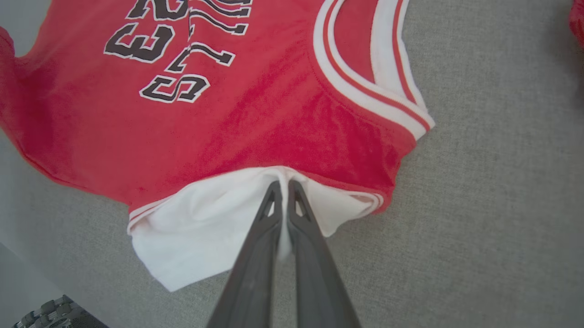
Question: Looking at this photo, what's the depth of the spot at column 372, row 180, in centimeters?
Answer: ~12.3 cm

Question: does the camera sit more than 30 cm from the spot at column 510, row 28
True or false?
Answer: False

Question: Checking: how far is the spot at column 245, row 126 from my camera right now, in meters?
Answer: ~0.145 m

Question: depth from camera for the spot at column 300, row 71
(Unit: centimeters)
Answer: ~14.7 cm

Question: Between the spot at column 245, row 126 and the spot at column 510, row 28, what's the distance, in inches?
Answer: ~7.3 in

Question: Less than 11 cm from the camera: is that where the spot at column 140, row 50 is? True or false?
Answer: False

